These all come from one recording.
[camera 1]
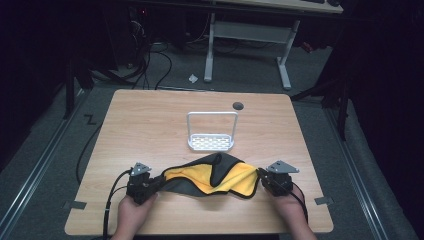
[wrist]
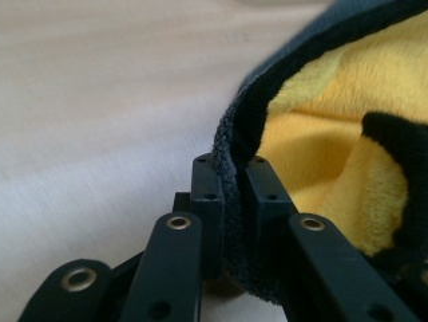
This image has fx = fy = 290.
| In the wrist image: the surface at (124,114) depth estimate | 14 centimeters |
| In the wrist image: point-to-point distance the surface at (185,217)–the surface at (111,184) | 6 centimeters |
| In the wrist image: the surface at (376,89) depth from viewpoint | 19 centimeters |
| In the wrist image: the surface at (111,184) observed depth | 12 centimeters |
